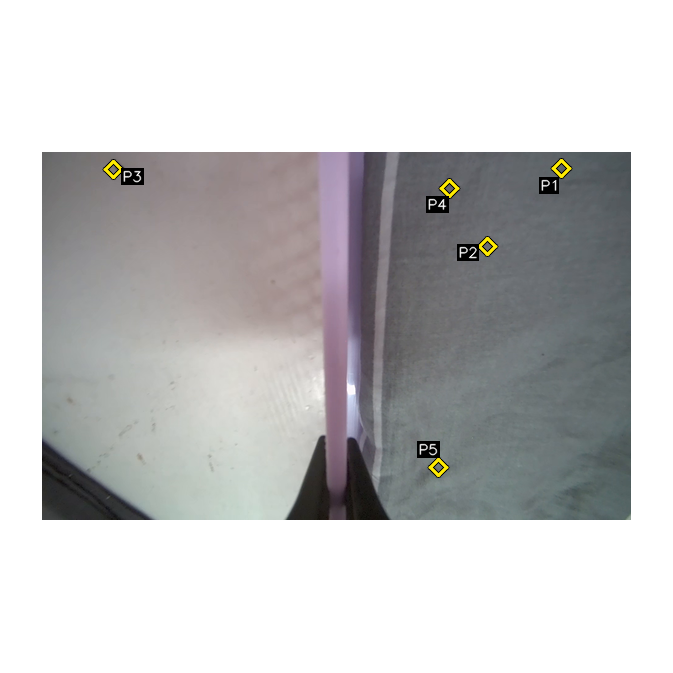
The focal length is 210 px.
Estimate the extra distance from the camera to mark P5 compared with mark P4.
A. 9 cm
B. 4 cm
B
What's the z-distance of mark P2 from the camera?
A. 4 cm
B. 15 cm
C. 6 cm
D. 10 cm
D
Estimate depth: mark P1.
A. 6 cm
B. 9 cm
B
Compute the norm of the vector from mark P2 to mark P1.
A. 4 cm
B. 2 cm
A
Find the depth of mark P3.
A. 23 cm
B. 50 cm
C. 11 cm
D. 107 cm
C
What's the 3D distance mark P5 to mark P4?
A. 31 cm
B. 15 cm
B
